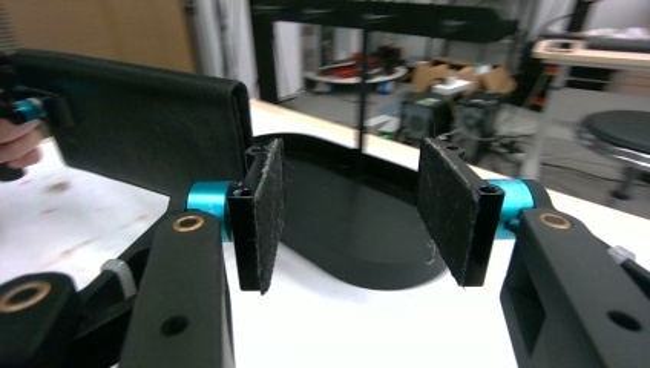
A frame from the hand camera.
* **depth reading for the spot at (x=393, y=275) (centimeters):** 25
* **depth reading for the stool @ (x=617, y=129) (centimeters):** 82
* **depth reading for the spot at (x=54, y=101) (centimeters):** 24
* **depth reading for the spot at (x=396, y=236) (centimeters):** 31
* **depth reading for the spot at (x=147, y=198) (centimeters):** 38
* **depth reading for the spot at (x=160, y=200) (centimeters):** 38
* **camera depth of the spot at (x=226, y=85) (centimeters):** 19
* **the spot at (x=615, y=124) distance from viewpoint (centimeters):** 85
